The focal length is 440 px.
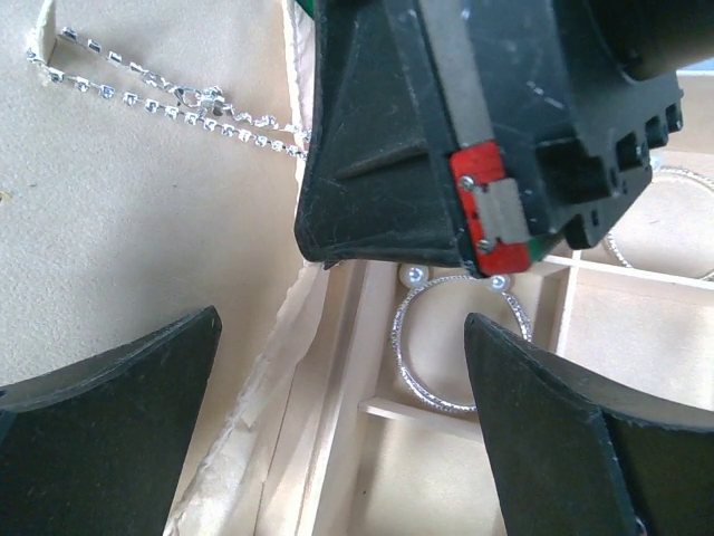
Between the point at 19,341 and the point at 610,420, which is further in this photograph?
the point at 19,341

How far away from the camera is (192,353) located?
0.429 ft

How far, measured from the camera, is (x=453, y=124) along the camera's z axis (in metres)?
0.07

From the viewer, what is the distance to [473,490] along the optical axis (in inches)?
8.25

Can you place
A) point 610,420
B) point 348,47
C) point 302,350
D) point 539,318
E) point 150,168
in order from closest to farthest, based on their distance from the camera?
point 610,420
point 348,47
point 150,168
point 302,350
point 539,318

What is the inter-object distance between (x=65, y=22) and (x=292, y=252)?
3.64 inches

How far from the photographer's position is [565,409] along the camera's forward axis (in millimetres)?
78

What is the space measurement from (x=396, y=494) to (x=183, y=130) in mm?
193

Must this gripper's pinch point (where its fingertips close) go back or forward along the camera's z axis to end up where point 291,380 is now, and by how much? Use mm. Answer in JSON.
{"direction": "forward", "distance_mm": 30}

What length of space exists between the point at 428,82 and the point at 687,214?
0.668 ft

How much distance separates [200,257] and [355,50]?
7.7 centimetres

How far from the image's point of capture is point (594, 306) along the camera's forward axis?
21.1 cm

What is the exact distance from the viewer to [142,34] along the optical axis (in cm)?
11.2

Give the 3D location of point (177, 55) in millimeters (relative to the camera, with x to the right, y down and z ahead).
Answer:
(-49, -60, 120)

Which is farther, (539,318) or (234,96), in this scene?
(539,318)

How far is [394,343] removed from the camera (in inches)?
8.77

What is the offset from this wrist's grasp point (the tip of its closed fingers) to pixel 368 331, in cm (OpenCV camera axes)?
(1.2, 0.9, 4.7)

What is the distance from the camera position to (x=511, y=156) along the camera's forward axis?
2.43 inches

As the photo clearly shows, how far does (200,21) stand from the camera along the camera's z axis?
124 millimetres

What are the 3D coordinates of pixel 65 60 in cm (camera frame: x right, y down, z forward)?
(-6.8, -4.9, 10.1)

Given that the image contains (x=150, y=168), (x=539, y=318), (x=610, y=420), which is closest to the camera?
(x=610, y=420)

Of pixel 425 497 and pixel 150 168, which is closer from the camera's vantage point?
pixel 150 168

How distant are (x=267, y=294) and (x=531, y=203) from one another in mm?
113

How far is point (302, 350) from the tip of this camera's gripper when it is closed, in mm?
31

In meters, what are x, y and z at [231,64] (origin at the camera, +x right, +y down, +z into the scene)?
(-0.038, -0.063, 0.132)

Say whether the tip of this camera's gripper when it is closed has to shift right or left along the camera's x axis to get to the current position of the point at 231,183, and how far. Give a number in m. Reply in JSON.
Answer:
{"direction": "left", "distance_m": 0.034}
